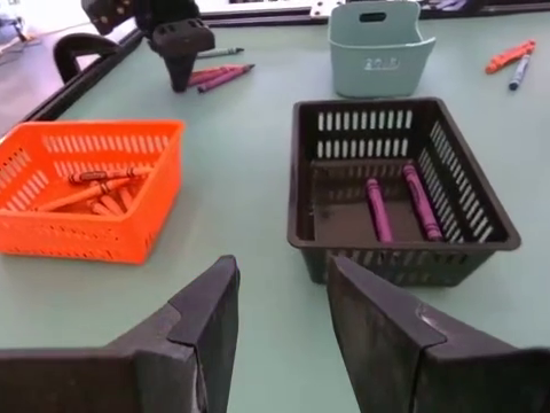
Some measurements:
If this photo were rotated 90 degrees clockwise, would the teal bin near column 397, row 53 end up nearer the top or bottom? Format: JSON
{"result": "bottom"}
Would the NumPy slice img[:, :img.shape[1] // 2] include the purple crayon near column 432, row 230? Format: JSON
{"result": "no"}
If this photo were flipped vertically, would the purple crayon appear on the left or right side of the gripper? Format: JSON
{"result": "right"}
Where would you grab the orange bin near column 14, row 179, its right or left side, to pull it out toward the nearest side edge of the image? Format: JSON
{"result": "left"}
